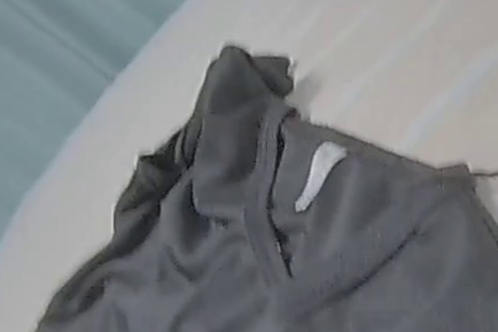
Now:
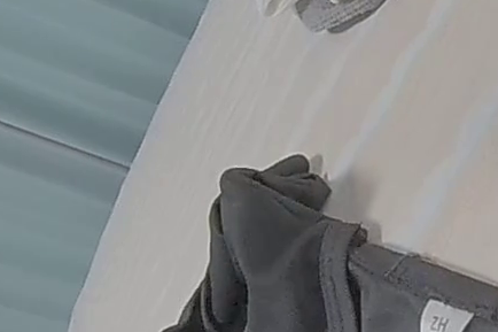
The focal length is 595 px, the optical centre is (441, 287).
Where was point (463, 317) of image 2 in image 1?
[338, 152]
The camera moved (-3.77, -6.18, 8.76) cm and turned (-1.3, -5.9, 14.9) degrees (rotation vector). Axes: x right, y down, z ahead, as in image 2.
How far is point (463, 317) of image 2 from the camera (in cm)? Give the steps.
Match in image 1: (338, 152)
Lens distortion: small
Without the rotation = (338, 152) rotated by (1.3, 5.9, -14.9) degrees = (367, 163)
Disparity in y = 163 - 317 = -154 px
Pixels from centre = 163 - 287 = -124 px
Depth = (focal length * move down - pixels from centre * move ahead) / disparity = (595 * (-6.18) - (-124) * 8.76) / (-154) = (-3677.1 - (-1086.24)) / (-154) = -2590.86 / (-154) = 16.8 cm
